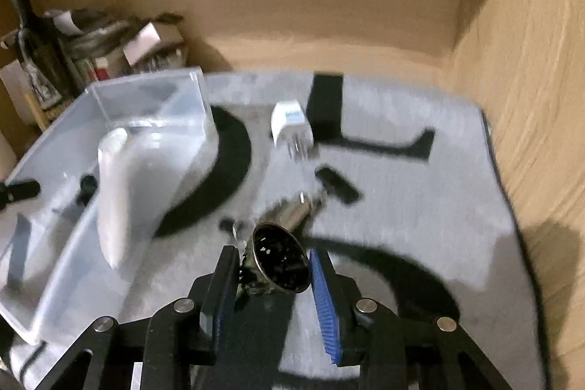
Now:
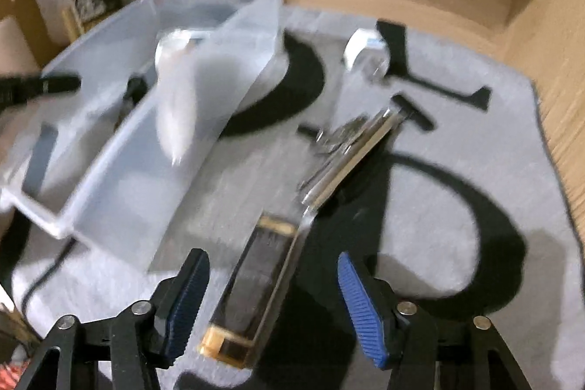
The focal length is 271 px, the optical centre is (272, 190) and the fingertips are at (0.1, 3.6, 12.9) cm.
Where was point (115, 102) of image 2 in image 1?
[73, 200]
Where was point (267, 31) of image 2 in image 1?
[196, 116]
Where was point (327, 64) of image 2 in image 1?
[255, 142]
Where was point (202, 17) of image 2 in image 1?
[141, 106]
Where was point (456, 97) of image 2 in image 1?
[392, 151]
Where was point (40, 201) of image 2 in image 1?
[22, 294]
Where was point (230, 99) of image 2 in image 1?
[163, 194]
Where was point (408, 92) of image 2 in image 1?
[334, 162]
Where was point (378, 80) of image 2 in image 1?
[303, 154]
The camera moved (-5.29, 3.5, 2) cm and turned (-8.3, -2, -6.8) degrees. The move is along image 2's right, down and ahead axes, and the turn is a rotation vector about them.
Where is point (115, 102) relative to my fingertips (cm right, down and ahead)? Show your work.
Match in image 1: (73, 200)
Lens distortion: too large to triangulate
Estimated depth ≈ 22.7 cm
Right of the camera ≈ -15.7 cm
Down from the camera ≈ -8.8 cm
From the fingertips = (right, down, depth) - fingertips = (-15.7, -8.8, 22.7) - (0.1, 3.6, 12.9) = (-15.8, -12.4, 9.8) cm
Would closing now pinch that exact spot? no
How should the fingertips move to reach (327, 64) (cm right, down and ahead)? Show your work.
Match in image 1: (255, 142)
Lens distortion: too large to triangulate
Estimated depth ≈ 23.9 cm
Right of the camera ≈ 5.4 cm
Down from the camera ≈ -12.2 cm
From the fingertips = (right, down, depth) - fingertips = (5.4, -12.2, 23.9) - (0.1, 3.6, 12.9) = (5.3, -15.8, 11.0) cm
Would closing now pinch that exact spot? no
